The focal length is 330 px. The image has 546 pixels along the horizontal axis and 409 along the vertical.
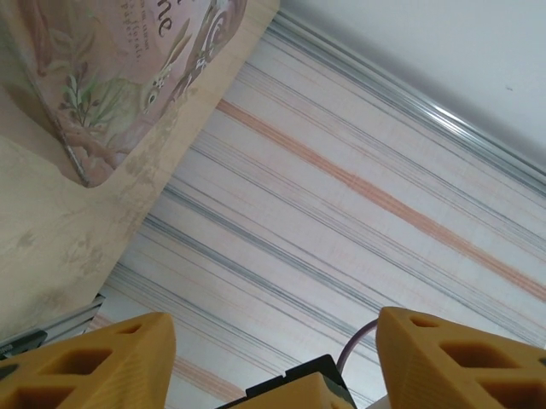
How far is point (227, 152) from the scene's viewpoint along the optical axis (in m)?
0.733

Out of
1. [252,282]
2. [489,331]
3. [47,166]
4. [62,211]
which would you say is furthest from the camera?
[489,331]

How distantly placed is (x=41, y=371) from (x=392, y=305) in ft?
2.554

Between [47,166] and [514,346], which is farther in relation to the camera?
[47,166]

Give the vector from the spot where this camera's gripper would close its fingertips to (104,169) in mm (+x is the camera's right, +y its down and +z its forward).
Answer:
(-89, -52, 84)

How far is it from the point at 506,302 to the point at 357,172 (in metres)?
0.472

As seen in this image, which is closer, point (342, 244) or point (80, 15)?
point (80, 15)

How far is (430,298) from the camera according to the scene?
0.757 metres

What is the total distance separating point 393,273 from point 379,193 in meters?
0.185

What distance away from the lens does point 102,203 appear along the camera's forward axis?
0.412m

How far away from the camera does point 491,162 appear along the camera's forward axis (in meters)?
0.816

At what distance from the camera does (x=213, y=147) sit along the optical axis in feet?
2.395

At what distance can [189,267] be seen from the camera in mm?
694

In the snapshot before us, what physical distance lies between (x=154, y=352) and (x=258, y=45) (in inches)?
31.45

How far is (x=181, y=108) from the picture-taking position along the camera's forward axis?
1.618ft

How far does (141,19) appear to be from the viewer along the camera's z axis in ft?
0.457

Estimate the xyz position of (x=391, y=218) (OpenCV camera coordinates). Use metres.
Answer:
(0.281, 0.037, 0.766)

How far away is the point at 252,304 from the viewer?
2.304ft

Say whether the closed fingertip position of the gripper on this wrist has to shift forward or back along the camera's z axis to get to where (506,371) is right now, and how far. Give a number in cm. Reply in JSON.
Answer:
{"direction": "back", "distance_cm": 3.5}

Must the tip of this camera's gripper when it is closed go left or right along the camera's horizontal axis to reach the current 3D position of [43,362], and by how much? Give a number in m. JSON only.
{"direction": "left", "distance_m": 0.046}

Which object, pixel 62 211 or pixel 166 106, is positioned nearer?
pixel 166 106

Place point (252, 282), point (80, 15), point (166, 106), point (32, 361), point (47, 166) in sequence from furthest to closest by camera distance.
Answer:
point (252, 282)
point (47, 166)
point (166, 106)
point (80, 15)
point (32, 361)

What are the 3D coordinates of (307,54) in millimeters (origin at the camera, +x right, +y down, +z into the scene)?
(90, -350, 785)

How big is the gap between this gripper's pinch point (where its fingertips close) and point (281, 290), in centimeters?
64.0

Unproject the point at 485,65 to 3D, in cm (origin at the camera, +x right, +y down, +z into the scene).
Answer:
(44.3, -28.3, 67.6)

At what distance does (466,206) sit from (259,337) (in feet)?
1.881

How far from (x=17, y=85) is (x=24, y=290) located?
32.4 cm
